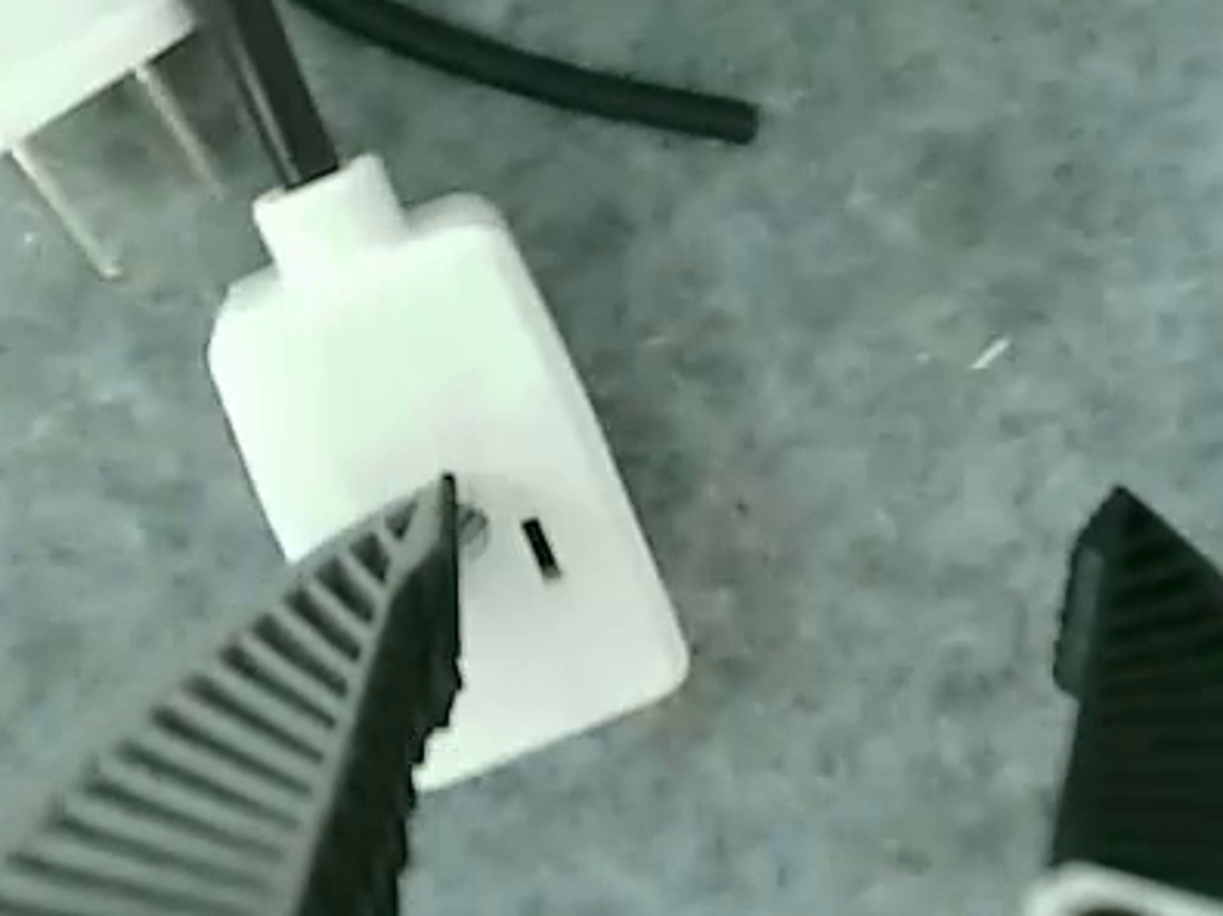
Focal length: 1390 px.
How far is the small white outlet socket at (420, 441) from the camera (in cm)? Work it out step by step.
Actual size: about 5.7 cm
Edge pixels: (313, 185), (547, 744)
Apparent size = sqrt((547 - 313)^2 + (744 - 185)^2) = 606 px
Distance from the camera = focal length * actual size / apparent size = 1390 * 5.7 / 606 = 13.1 cm
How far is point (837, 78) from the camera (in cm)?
13.9
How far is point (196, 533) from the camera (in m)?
0.140
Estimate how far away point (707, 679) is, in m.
0.152
